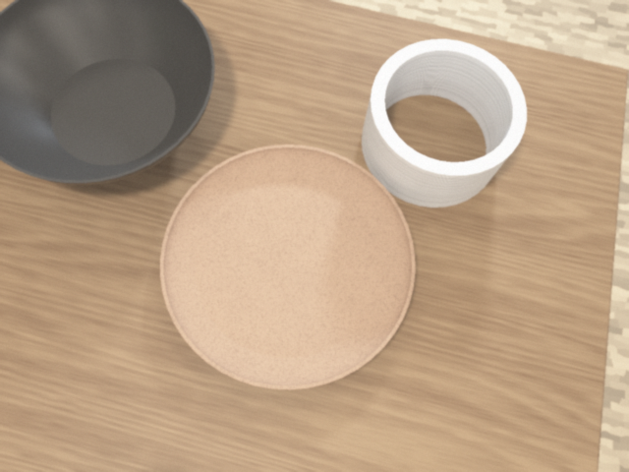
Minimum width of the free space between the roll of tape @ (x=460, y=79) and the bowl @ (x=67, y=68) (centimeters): 9
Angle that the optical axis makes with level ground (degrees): 71
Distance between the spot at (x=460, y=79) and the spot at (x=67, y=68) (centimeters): 26
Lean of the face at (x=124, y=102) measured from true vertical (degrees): 90
